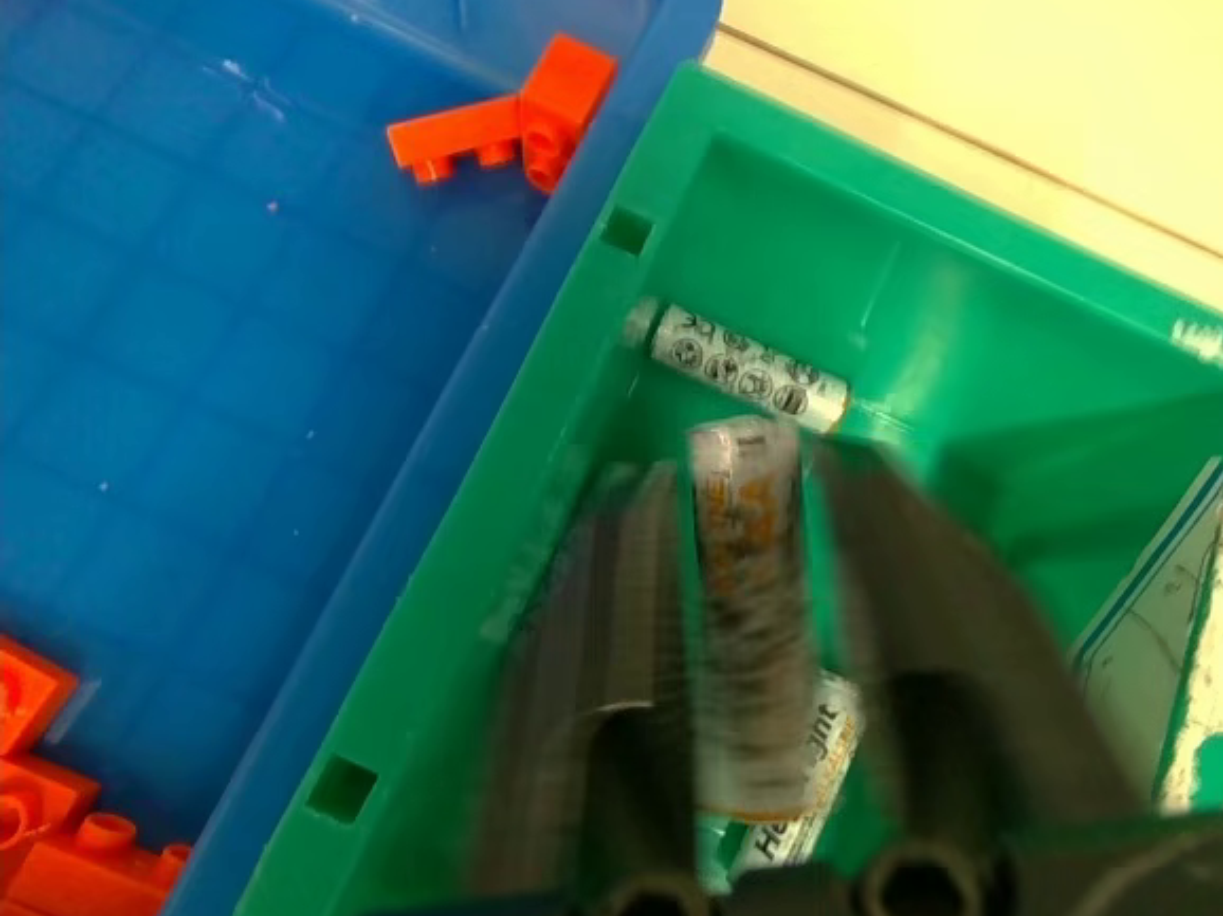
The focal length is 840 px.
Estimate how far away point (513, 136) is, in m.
0.199
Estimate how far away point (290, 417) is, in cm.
18.6
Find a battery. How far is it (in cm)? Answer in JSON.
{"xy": [745, 367], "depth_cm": 19.0}
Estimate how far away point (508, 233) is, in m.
0.206
